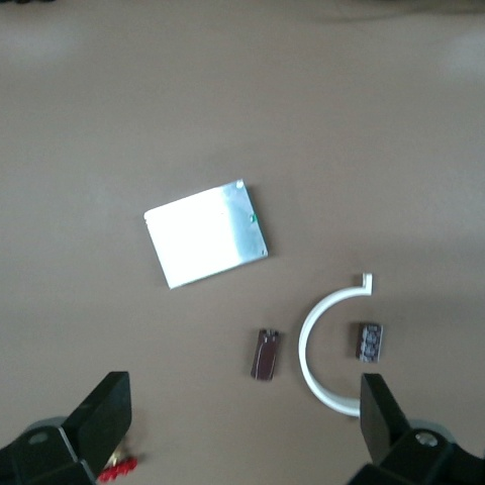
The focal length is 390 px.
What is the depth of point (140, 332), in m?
0.529
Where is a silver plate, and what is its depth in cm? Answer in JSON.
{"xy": [204, 232], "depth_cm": 48.4}
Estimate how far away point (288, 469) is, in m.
0.534
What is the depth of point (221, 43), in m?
0.514
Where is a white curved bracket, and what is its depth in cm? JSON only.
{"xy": [344, 404], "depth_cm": 51.3}
